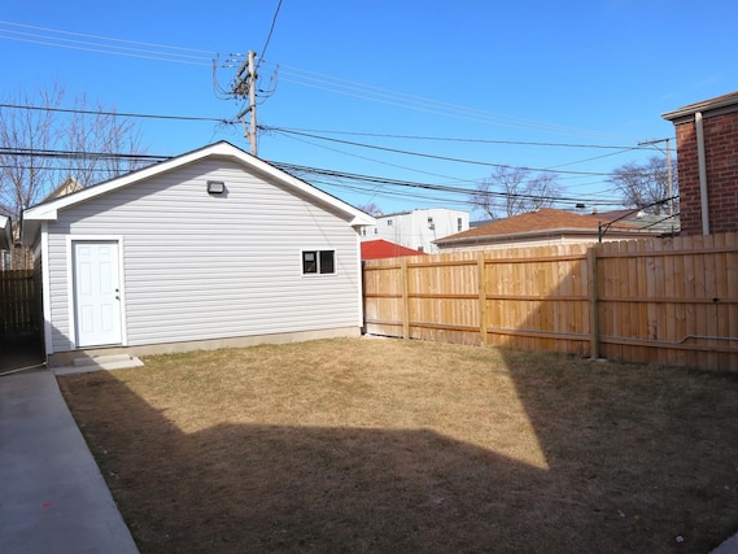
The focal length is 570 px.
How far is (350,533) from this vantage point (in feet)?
11.7

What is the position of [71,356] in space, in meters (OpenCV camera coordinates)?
(-5.46, 1.45, 10.62)

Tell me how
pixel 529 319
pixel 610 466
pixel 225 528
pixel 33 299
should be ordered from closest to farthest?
pixel 225 528, pixel 610 466, pixel 529 319, pixel 33 299

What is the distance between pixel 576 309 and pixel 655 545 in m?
6.40

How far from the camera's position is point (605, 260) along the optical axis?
893 cm

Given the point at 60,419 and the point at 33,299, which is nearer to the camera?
the point at 60,419

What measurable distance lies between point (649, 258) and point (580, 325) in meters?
1.57

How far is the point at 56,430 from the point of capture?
610 cm

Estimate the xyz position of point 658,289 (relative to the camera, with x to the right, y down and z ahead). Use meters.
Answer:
(4.22, 0.19, 8.22)

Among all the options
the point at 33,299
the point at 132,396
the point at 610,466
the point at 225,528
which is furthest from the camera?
the point at 33,299

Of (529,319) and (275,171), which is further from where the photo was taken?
(275,171)

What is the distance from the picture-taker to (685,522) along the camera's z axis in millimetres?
3566

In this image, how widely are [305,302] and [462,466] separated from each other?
895 cm

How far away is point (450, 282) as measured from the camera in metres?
11.8

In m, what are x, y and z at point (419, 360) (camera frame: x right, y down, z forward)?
(0.89, 1.46, 10.02)

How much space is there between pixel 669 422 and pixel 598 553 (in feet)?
10.3

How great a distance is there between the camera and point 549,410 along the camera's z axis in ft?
21.2

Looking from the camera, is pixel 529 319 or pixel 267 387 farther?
pixel 529 319

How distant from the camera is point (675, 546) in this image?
10.7 feet

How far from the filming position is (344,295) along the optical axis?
45.6 feet

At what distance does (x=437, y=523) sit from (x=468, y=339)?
7.88 m

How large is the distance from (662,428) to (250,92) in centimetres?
1837

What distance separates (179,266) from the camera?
11887 mm
